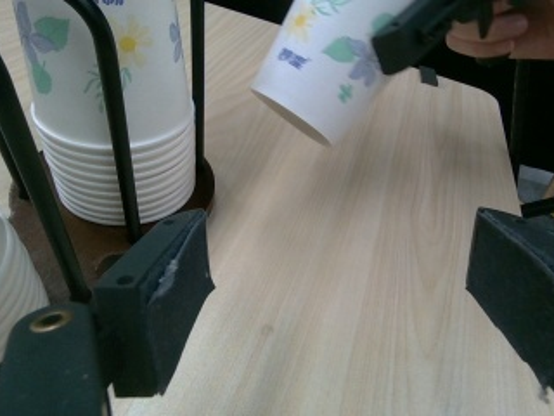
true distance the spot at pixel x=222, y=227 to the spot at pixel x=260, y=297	2 inches
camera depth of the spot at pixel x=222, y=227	9 inches
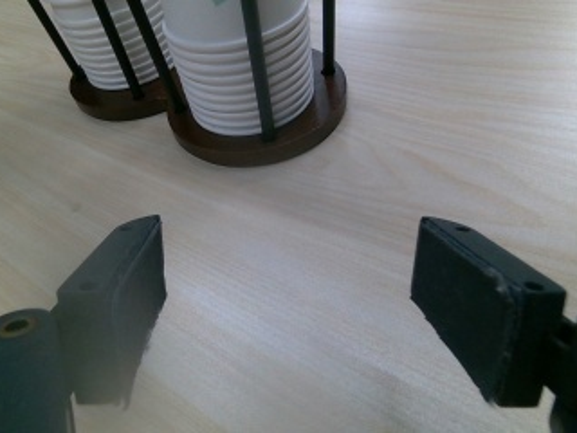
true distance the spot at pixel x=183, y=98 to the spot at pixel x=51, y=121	4 inches
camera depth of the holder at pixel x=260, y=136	8 inches
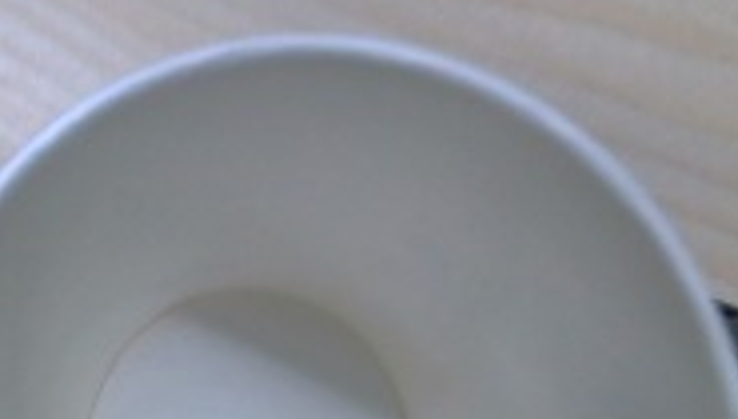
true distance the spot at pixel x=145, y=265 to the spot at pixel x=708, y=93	4 inches
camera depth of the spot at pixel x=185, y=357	5 inches
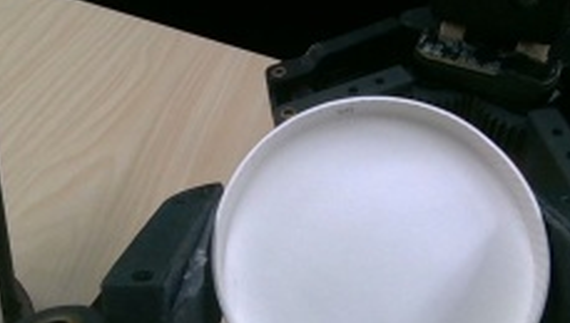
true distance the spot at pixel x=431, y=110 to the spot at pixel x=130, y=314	2 inches
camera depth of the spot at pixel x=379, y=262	3 inches
